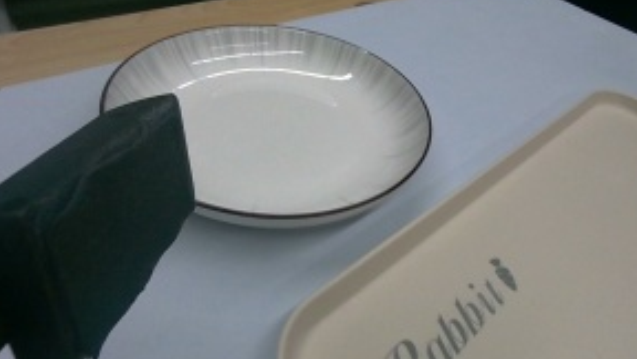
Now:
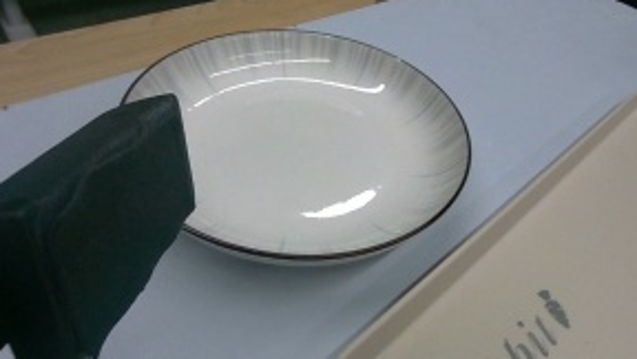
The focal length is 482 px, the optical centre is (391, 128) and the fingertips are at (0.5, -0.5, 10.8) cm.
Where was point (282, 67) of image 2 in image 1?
[260, 58]
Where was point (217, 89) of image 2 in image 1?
[198, 76]
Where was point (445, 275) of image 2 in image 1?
[402, 240]
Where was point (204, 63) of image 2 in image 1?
[186, 52]
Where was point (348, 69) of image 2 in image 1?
[322, 62]
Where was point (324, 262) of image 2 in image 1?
[292, 222]
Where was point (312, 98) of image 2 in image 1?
[289, 88]
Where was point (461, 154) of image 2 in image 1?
[422, 136]
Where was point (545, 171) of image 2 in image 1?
[502, 155]
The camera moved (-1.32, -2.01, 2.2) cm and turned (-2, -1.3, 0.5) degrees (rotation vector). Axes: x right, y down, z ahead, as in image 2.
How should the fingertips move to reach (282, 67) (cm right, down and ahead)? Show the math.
Same point in image 1: (260, 58)
Lens distortion: small
With the camera's turn undone = (260, 58) rotated by (2, 1.3, -0.5) degrees = (270, 42)
Parallax in y = 42 - 67 = -25 px
Pixels from centre = 42 - 128 = -86 px
Depth = (focal length * move down - pixels from centre * move ahead) / parallax = (482 * (-2.01) - (-86) * 2.2) / (-25) = (-968.82 - (-189.2)) / (-25) = -779.62 / (-25) = 31.2 cm
Right of the camera = (x - centre x) * depth / focal length = (282 - 391) * 31.2 / 482 = -7.1 cm
Down from the camera = (y - centre y) * depth / focal length = (67 - 128) * 31.2 / 482 = -3.9 cm
From the fingertips = (right, down, depth) - fingertips = (-7.1, -3.9, 31.2) - (0.5, -0.5, 10.8) = (-7.6, -3.4, 20.4) cm
Would closing now pinch that exact spot? no
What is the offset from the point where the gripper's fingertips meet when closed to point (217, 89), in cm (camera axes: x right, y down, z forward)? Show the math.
Same point in image 1: (198, 76)
Lens distortion: small
With the camera's turn undone = (198, 76) rotated by (2, 1.3, -0.5) degrees = (209, 61)
Parallax in y = 61 - 89 = -28 px
Pixels from centre = 61 - 128 = -67 px
Depth = (focal length * move down - pixels from centre * move ahead) / parallax = (482 * (-2.01) - (-67) * 2.2) / (-28) = (-968.82 - (-147.4)) / (-28) = -821.42 / (-28) = 29.3 cm
Right of the camera = (x - centre x) * depth / focal length = (217 - 391) * 29.3 / 482 = -10.6 cm
Down from the camera = (y - centre y) * depth / focal length = (89 - 128) * 29.3 / 482 = -2.4 cm
From the fingertips = (right, down, depth) - fingertips = (-10.6, -2.4, 29.3) - (0.5, -0.5, 10.8) = (-11.1, -1.9, 18.5) cm
Would closing now pinch that exact spot? no
